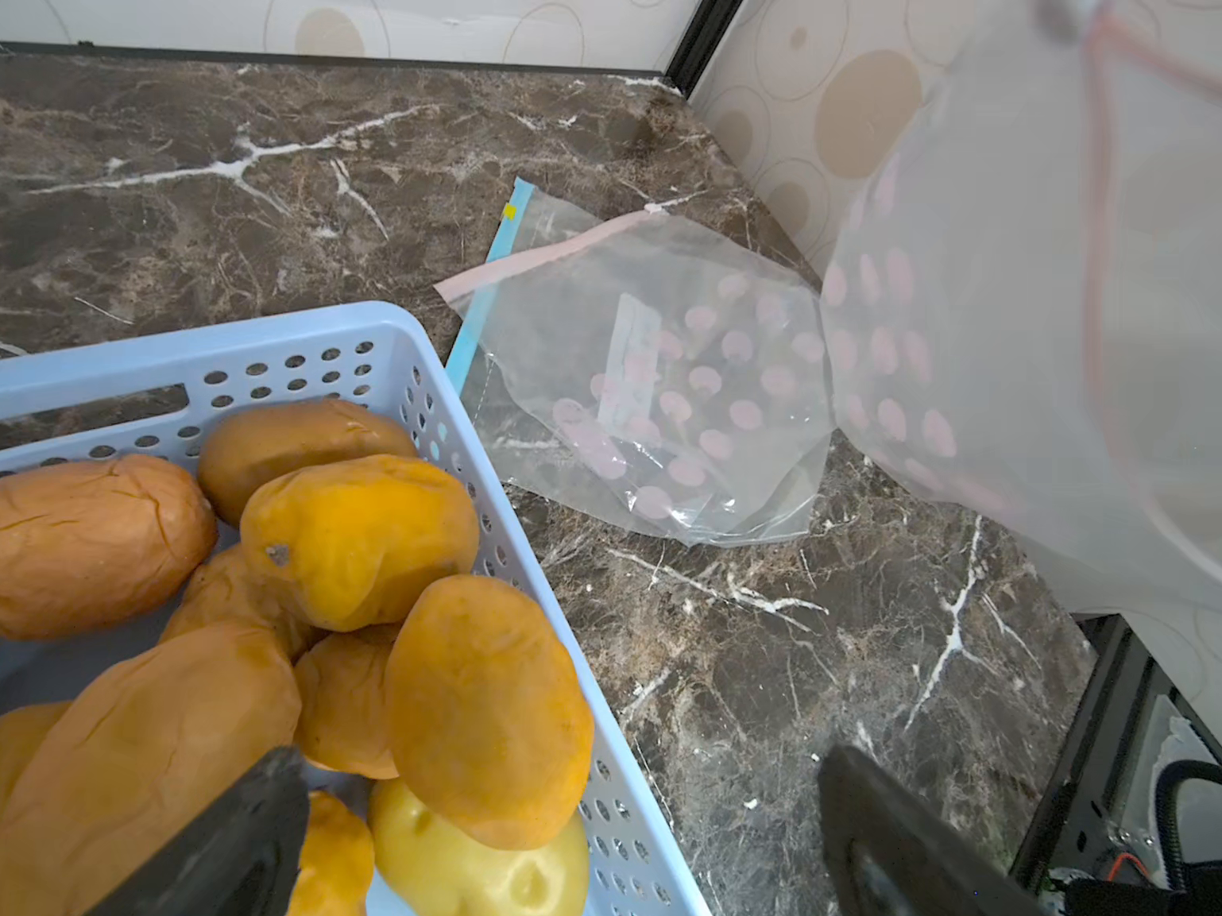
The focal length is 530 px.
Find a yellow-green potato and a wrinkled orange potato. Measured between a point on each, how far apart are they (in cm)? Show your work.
Yellow-green potato: pixel (497, 902), depth ≈ 19.0 cm
Wrinkled orange potato: pixel (63, 547), depth ≈ 17.8 cm
Offset across the image ≈ 18.7 cm
Depth offset = 19.0 − 17.8 = 1.2 cm
Distance = √(offset across the image² + depth offset²) = √(18.7² + 1.2²) = 18.7 cm
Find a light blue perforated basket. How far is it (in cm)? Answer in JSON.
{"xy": [264, 355], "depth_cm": 21.4}
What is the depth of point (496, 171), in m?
0.434
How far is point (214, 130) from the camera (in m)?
0.344
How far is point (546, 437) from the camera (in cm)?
34.2
